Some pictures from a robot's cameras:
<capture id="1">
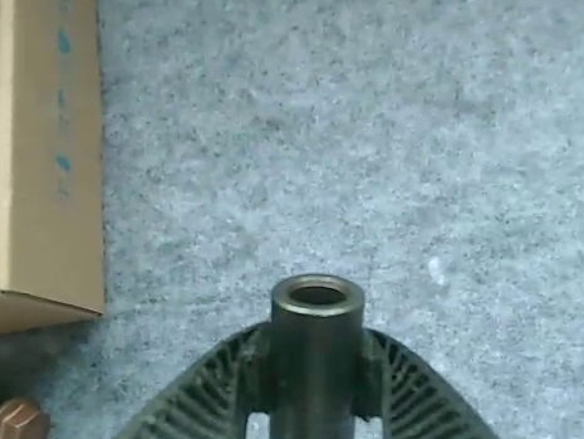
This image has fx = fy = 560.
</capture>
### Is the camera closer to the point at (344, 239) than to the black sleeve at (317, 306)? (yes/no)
no

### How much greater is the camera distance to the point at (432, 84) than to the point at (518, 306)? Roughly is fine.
About 3 centimeters further away.

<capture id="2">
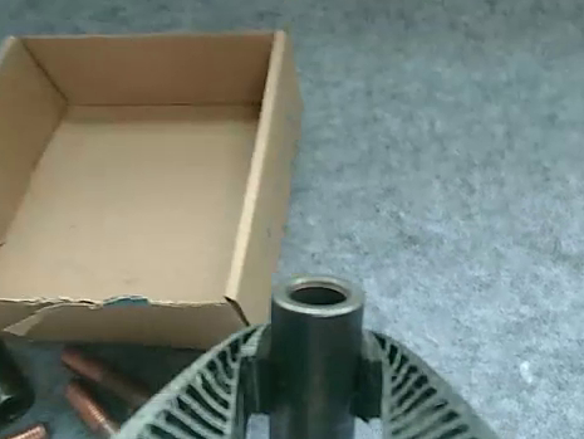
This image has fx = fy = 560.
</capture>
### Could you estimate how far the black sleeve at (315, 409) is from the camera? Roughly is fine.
About 11 centimeters.

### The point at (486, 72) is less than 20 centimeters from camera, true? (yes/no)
no

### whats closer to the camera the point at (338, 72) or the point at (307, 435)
The point at (307, 435) is closer to the camera.

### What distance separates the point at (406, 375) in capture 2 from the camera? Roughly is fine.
Looks like 11 centimeters.

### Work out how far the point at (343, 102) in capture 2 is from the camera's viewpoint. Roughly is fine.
Looks like 33 centimeters.

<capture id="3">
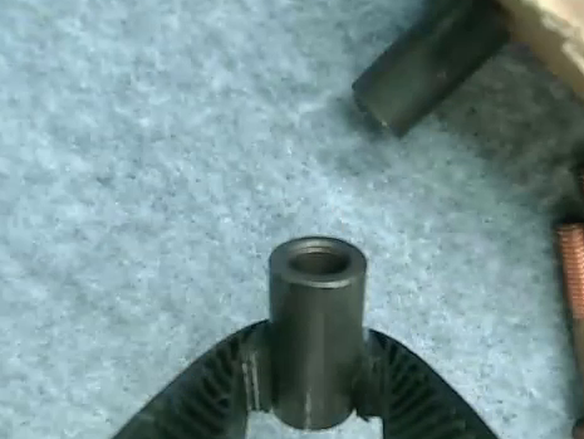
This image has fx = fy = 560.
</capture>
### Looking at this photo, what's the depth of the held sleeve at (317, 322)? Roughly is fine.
Looks like 10 centimeters.

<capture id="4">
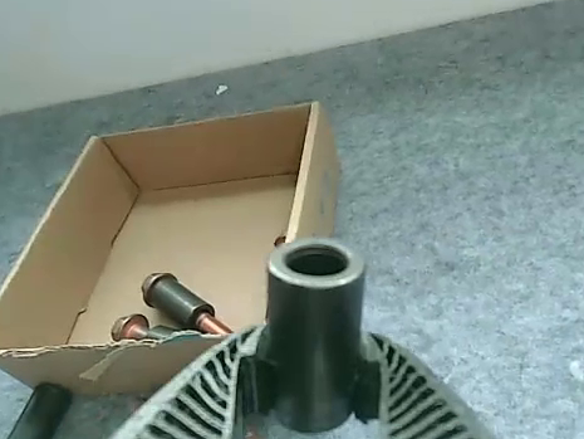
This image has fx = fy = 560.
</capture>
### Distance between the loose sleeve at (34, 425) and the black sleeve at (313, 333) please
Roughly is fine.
About 23 centimeters apart.

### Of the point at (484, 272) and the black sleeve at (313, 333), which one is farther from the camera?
The point at (484, 272) is the farther one.

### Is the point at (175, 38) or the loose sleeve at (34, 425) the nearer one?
That would be the loose sleeve at (34, 425).

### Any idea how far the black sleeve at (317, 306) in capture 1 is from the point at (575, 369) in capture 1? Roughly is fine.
It comes to 11 centimeters.

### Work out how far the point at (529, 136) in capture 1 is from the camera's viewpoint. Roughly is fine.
Approximately 19 centimeters.

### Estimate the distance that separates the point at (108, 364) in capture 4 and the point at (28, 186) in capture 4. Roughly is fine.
Somewhere around 26 centimeters.

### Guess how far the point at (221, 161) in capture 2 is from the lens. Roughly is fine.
Looks like 32 centimeters.

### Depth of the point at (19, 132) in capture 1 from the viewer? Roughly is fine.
The depth is 17 centimeters.

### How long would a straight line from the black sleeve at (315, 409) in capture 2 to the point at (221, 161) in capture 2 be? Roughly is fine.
Looks like 22 centimeters.

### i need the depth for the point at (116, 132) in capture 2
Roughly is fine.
Roughly 34 centimeters from the viewpoint.

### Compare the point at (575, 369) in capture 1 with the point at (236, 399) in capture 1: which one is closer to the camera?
The point at (236, 399) in capture 1 is in front.

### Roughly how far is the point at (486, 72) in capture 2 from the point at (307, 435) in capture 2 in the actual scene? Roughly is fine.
approx 27 centimeters

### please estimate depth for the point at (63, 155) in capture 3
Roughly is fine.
That's 16 centimeters.

